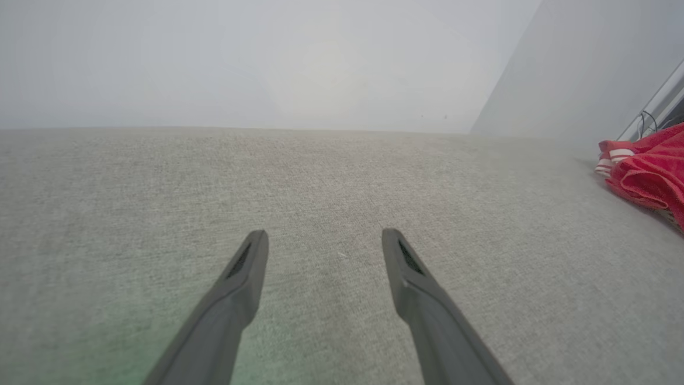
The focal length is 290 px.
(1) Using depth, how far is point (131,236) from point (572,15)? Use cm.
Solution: 92.3 centimetres.
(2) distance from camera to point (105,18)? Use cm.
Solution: 27.3 centimetres.
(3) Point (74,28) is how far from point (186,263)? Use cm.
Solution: 32.3 centimetres.
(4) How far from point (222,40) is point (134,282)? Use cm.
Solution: 32.3 centimetres.
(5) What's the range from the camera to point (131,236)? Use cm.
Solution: 12.5 centimetres.
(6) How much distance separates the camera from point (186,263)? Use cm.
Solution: 12.3 centimetres.
